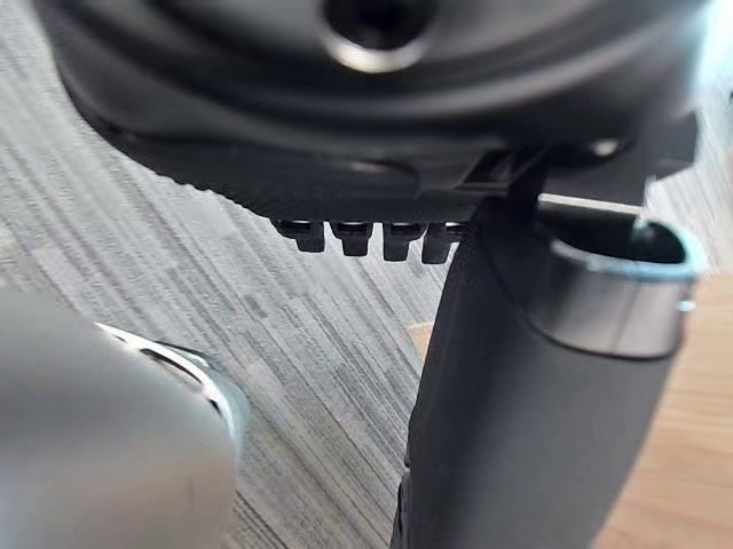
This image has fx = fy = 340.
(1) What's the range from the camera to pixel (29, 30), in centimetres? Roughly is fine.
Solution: 48 cm.
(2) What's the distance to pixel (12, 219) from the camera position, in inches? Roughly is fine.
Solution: 18 in.
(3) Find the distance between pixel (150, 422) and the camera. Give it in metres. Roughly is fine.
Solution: 0.17 m.
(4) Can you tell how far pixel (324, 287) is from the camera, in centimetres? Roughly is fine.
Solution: 66 cm.
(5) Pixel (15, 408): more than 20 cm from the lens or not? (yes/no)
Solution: No.
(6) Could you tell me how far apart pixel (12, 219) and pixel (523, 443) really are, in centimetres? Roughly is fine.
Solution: 66 cm.
